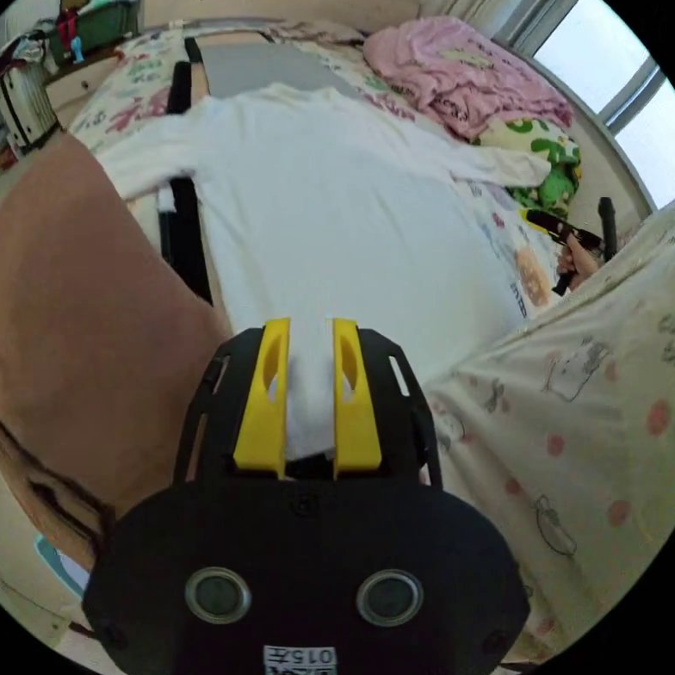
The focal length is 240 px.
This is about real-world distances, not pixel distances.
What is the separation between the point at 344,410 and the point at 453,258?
411 millimetres

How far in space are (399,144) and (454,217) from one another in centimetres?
22.6

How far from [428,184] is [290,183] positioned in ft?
1.010

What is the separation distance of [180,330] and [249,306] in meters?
0.129

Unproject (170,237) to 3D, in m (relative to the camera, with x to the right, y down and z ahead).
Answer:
(-0.212, -0.125, 0.242)

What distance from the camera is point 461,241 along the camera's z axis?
16.47 inches

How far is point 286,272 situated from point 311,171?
0.198 m

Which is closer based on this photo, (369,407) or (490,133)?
(369,407)

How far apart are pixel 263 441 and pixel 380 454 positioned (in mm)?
35

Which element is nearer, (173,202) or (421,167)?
(173,202)

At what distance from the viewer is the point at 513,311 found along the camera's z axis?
1.407 ft

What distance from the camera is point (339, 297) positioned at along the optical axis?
11.74 inches

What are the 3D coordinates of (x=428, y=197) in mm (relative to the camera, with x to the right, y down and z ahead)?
(190, -274, 418)

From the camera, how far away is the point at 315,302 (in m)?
0.286

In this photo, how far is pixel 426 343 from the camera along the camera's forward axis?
329 mm

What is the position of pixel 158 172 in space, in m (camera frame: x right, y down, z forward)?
(-0.268, -0.248, 0.245)

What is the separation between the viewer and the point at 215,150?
0.285 metres

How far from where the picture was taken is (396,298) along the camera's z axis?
1.078ft

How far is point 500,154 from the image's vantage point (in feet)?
1.862

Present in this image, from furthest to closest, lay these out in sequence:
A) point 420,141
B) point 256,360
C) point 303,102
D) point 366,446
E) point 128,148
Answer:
point 420,141 → point 303,102 → point 128,148 → point 256,360 → point 366,446

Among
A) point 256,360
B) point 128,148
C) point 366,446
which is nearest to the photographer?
point 366,446

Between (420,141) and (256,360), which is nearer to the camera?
(256,360)

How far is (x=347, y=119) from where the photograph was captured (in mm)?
407
